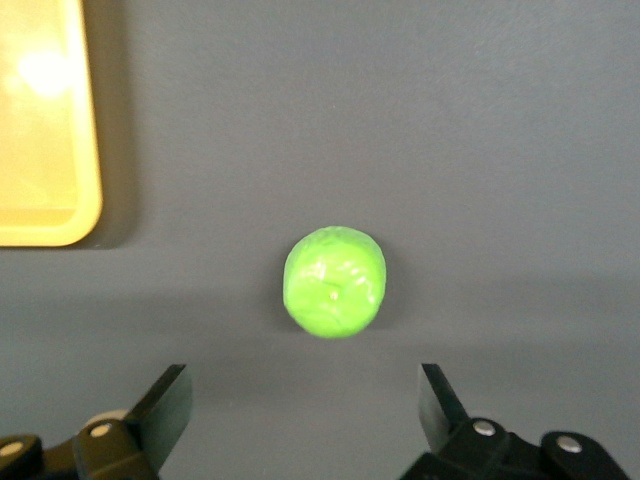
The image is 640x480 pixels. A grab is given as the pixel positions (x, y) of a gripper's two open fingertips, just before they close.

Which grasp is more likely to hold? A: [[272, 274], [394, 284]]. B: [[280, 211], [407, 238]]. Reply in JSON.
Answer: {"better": "A", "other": "slips"}

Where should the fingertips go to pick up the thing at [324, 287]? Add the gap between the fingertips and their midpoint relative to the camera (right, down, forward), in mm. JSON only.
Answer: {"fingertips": [[269, 280], [398, 277]], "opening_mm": 90, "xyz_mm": [8, 26, 272]}

